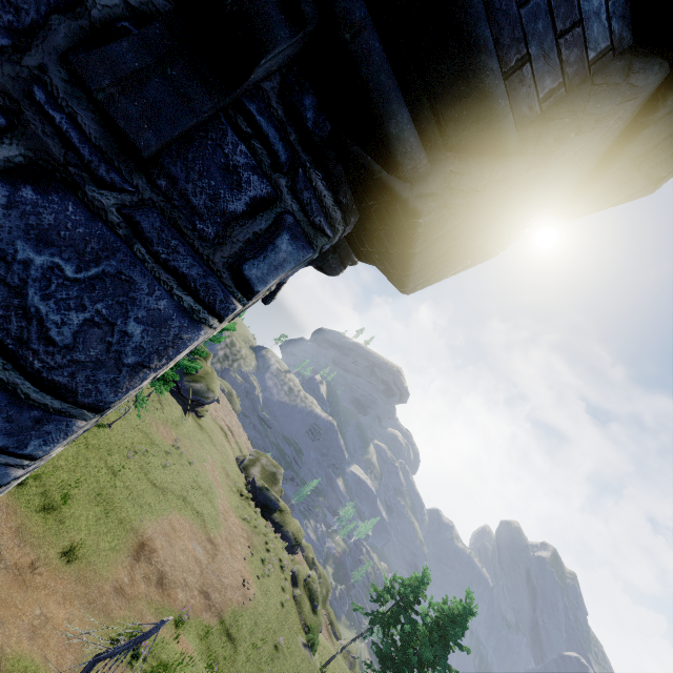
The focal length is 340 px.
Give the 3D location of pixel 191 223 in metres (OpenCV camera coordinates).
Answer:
(-0.69, -0.54, 1.61)

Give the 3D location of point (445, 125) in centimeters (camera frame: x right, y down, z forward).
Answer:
(47, -92, 146)

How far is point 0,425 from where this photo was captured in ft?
5.28

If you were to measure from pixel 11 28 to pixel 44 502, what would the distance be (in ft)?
67.9

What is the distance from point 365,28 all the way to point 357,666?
79.9 m

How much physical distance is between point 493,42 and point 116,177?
5.44 ft

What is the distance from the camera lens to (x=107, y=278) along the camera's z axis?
5.13ft

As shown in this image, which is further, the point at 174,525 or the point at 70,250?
the point at 174,525

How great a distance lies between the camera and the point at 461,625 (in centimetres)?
2597

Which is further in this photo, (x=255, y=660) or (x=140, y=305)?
(x=255, y=660)

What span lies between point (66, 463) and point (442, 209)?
76.8ft

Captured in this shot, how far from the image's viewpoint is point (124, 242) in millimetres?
1541

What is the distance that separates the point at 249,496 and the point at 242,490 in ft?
4.25

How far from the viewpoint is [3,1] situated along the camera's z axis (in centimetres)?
119

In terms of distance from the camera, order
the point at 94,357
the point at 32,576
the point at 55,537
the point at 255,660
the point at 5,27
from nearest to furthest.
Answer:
the point at 5,27
the point at 94,357
the point at 32,576
the point at 55,537
the point at 255,660

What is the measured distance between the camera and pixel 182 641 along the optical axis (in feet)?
58.6

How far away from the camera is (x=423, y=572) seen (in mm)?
31234

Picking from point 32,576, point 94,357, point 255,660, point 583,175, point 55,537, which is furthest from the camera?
point 255,660

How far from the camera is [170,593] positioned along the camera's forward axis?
754 inches

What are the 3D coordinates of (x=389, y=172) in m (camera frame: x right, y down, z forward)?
(0.24, -0.74, 1.52)

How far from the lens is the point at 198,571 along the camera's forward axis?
2289 centimetres

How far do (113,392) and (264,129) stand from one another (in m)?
1.57

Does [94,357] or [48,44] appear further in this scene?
[94,357]
